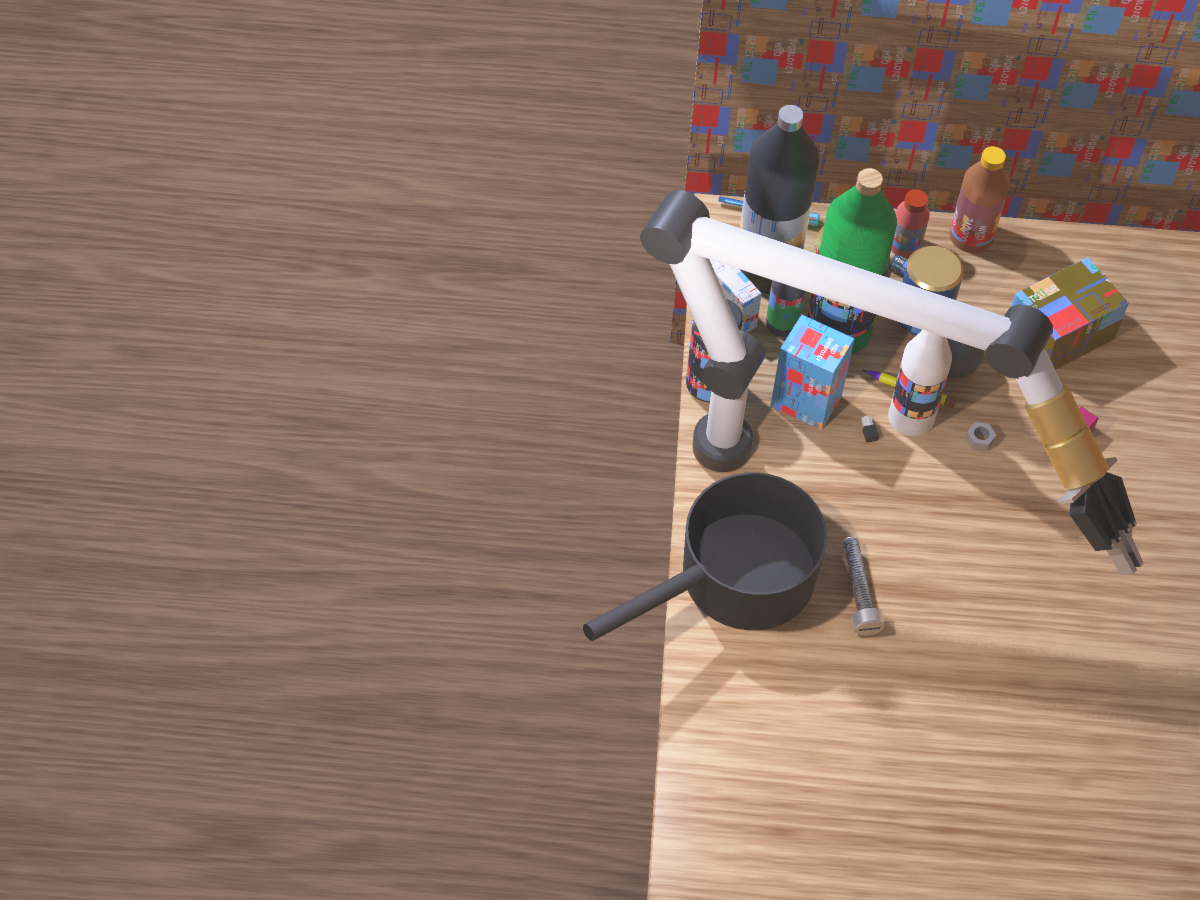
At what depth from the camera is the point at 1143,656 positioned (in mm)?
2610

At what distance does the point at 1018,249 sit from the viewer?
9.651 feet

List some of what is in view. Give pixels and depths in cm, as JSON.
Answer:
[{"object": "bottle", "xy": [920, 384], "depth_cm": 267.5}]

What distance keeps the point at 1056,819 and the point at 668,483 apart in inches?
44.87

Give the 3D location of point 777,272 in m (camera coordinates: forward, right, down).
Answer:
(2.427, 0.200, -0.200)

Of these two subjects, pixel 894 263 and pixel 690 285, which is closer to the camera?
pixel 690 285

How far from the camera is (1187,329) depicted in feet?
9.438

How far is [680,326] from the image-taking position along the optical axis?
3.595 m

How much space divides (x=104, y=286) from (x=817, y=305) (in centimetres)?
143.3

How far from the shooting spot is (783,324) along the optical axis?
9.277 feet

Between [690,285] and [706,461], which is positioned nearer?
[690,285]

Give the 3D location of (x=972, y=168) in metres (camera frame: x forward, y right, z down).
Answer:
(2.844, 0.492, -0.372)

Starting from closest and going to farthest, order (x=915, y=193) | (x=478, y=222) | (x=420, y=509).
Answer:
(x=915, y=193) → (x=420, y=509) → (x=478, y=222)

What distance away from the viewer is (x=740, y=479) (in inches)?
103.49

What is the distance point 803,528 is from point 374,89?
1611 millimetres

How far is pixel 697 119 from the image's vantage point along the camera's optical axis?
315.9 centimetres

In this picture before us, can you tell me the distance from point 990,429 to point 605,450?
0.901 meters

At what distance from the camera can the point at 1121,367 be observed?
9.318ft
